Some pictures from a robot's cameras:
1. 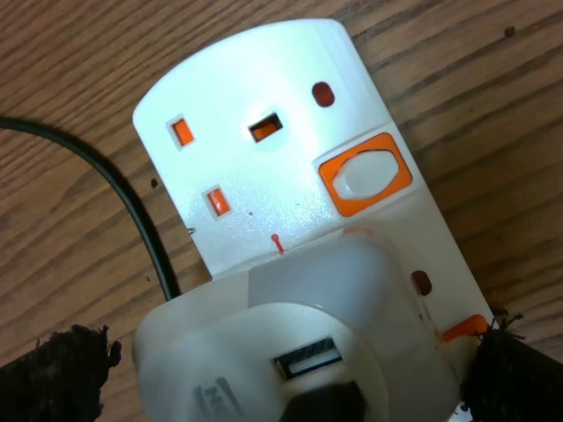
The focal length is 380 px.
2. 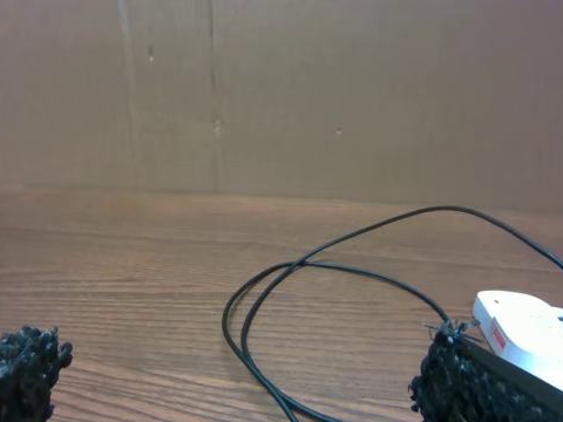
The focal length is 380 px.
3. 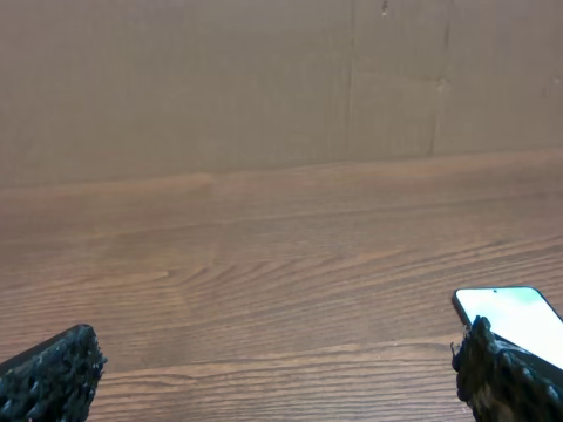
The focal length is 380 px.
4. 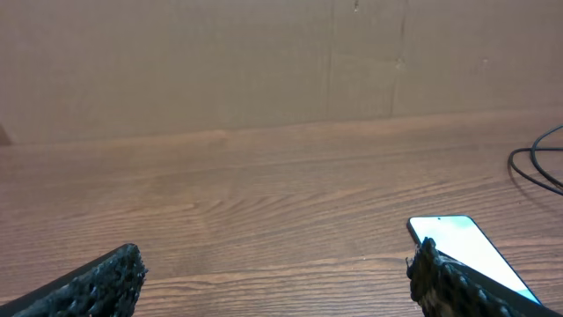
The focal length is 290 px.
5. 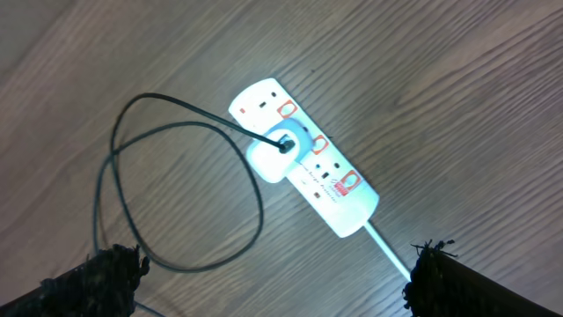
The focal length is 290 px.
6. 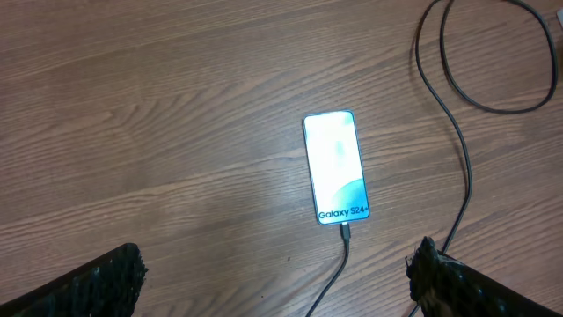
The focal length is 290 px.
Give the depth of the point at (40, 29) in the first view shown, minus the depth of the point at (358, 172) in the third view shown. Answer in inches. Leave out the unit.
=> -17.5
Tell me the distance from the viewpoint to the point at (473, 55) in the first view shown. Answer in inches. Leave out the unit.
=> 4.2
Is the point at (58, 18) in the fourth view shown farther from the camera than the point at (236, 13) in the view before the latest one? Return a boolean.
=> true
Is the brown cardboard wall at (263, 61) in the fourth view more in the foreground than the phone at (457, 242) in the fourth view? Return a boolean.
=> false
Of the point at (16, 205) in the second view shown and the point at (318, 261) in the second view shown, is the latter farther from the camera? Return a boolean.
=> false
